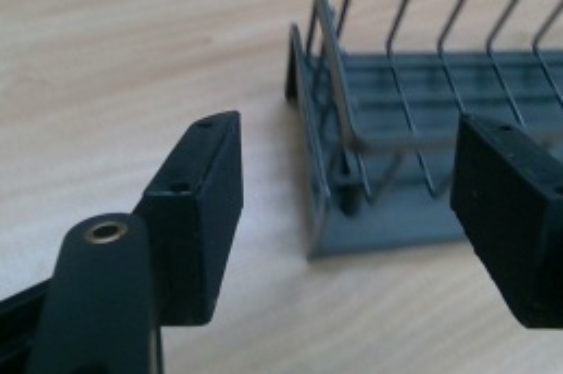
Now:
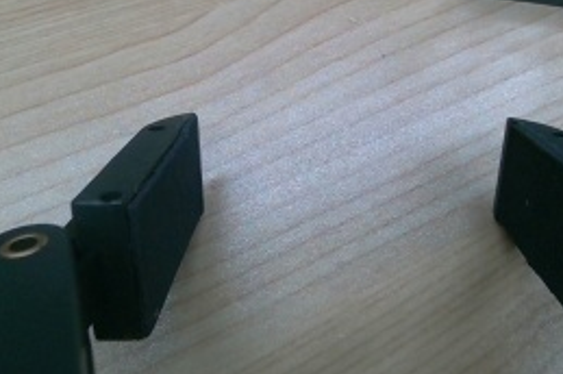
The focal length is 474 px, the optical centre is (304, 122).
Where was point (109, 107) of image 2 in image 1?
[287, 346]
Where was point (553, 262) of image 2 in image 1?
on the gripper
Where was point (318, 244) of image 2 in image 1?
out of view
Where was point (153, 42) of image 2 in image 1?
[306, 294]
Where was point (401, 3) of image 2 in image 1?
[453, 267]
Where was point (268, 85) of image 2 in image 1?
[380, 331]
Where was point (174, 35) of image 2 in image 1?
[319, 289]
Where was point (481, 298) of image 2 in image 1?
out of view
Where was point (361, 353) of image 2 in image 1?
out of view
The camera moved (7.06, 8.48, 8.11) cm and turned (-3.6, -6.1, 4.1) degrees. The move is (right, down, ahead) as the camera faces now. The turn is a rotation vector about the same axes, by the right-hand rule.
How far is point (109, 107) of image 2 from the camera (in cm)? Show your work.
Match in image 1: (287, 346)
Lens distortion: small
With the camera's turn undone = (287, 346) rotated by (3.6, 6.1, -4.1) degrees = (352, 310)
Disparity in x = 352 - 109 = 243 px
Pixels from centre = 352 - 304 = 48 px
Depth = (focal length × move right - pixels from centre × move ahead) / disparity = (474 × 7.06 - 48 × 8.11) / 243 = (3346.44 - 389.28) / 243 = 2957.16 / 243 = 12.2 cm
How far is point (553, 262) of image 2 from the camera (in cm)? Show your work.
Match in image 1: it moves with the camera, so can't triangulate
Estimated depth ≈ 7.7 cm
